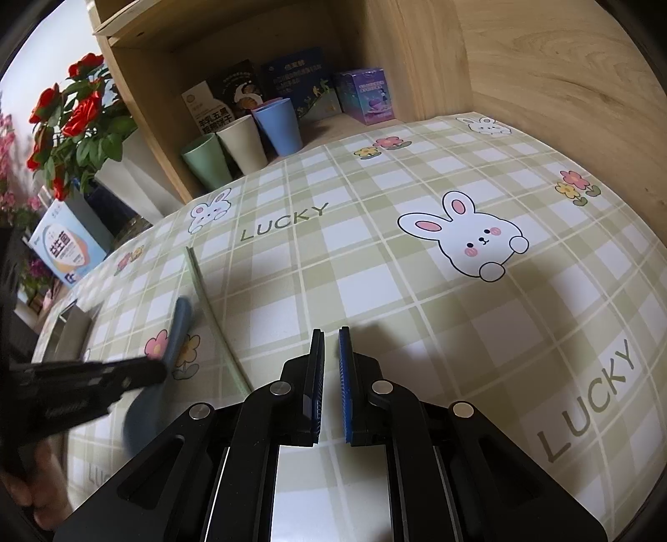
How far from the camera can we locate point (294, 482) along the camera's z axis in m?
0.10

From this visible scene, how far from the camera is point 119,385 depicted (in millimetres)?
106

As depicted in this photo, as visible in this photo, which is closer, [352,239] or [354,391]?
[354,391]

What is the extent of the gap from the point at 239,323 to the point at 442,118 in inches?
16.65

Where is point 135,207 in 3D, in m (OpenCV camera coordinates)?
(-0.377, -0.135, 0.385)

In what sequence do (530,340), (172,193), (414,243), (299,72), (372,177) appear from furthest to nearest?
(299,72)
(172,193)
(372,177)
(414,243)
(530,340)

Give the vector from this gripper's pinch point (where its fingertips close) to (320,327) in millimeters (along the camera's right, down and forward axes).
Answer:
(-6, -7, 24)

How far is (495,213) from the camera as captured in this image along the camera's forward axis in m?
0.17

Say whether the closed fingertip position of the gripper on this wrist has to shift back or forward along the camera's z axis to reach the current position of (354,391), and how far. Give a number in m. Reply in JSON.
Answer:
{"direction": "back", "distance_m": 0.051}

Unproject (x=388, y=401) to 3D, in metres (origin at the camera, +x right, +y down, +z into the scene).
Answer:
(0.018, 0.038, 0.071)

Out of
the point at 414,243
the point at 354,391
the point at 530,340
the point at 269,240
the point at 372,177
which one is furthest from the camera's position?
the point at 372,177

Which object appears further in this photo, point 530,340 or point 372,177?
point 372,177

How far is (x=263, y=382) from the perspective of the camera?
13.8 centimetres

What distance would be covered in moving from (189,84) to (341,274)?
641 millimetres

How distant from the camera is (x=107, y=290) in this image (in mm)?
298

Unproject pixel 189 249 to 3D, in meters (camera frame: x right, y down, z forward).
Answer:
(-0.164, -0.033, 0.271)

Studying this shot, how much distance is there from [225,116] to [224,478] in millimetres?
615

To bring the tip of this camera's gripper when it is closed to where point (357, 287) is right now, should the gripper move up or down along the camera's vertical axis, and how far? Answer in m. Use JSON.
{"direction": "up", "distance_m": 0.030}

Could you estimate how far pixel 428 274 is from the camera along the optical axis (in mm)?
154

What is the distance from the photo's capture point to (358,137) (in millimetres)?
350

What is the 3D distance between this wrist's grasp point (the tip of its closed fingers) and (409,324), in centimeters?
4.5

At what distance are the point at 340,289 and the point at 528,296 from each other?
0.397 ft

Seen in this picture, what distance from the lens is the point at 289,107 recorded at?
15.05 inches

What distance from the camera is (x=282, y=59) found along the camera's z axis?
0.44 metres

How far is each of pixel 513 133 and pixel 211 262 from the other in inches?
16.89
